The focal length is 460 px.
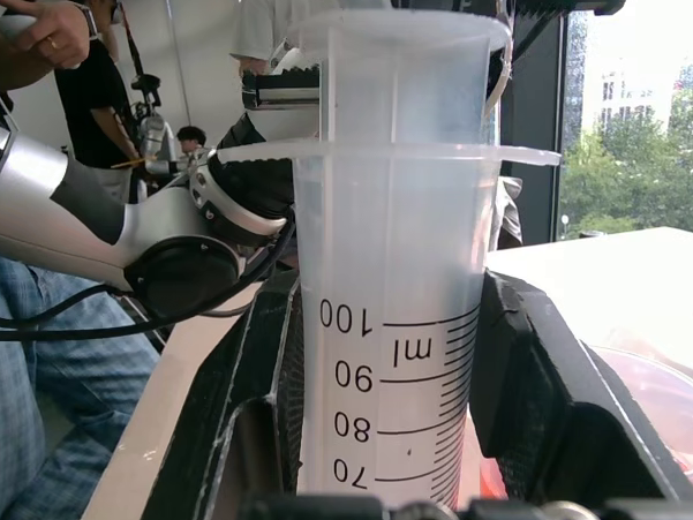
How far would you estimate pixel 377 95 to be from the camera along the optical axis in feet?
0.23

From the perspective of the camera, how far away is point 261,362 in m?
0.06

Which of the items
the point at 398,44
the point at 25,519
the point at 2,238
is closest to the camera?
the point at 398,44

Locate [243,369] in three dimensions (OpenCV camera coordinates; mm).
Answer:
(-14, 15, 64)

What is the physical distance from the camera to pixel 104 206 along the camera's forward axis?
25.8 centimetres

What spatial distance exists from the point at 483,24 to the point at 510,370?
0.05 metres

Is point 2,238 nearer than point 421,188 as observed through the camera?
No

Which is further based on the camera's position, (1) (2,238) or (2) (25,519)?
(2) (25,519)

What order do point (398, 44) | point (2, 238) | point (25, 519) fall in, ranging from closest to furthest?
point (398, 44), point (2, 238), point (25, 519)

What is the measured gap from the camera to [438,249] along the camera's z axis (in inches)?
2.87

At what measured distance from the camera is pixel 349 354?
7.8cm

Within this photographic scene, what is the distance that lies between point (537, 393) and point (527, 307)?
0.56 inches

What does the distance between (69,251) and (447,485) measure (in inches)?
9.43

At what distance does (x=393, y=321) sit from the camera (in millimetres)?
75

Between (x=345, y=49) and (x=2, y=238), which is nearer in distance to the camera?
(x=345, y=49)

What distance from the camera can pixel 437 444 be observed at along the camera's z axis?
8.4 centimetres

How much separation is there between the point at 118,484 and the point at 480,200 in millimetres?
315

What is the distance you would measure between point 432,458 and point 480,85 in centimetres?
6.6

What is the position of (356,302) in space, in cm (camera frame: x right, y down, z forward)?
(0.2, 0.7, 7.6)

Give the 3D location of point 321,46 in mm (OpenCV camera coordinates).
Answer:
(-4, -33, 69)

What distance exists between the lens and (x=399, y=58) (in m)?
0.07

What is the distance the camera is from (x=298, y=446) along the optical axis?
0.253 feet
